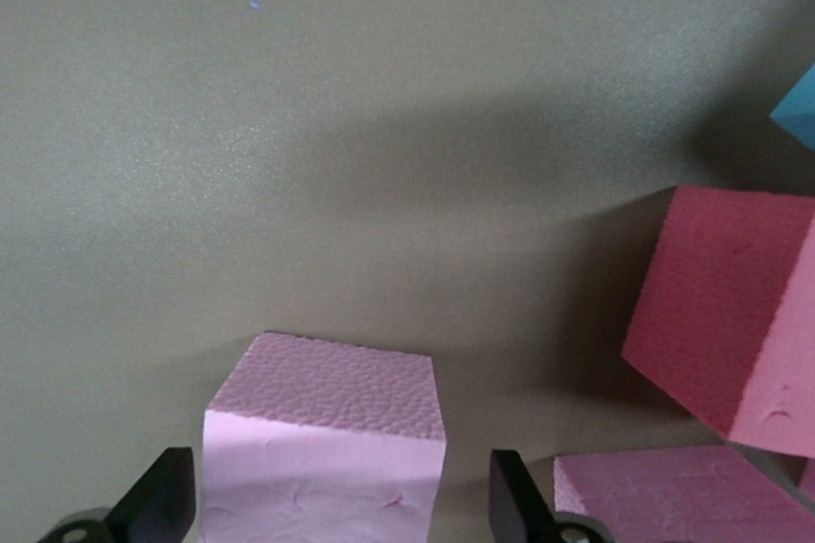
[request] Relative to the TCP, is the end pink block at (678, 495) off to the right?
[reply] yes
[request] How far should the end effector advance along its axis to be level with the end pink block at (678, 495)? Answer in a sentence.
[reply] The along-axis distance from the fingertips to the end pink block at (678, 495) works out to 6 mm.
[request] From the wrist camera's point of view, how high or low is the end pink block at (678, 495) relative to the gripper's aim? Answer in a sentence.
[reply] To line the gripper up with the end pink block at (678, 495) in its own frame, it must move 7 mm down.
